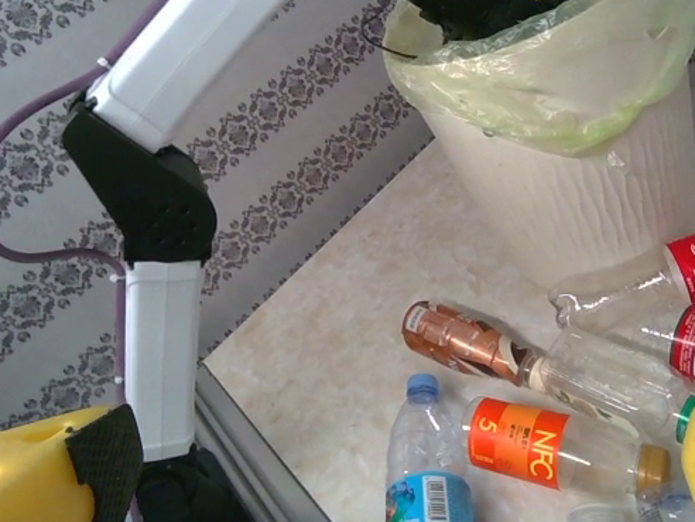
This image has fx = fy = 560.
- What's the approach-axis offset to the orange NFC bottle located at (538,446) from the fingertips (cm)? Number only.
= 24.0
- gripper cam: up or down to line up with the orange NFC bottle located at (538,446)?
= down
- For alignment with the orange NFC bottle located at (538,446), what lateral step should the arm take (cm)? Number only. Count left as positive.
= -10.1
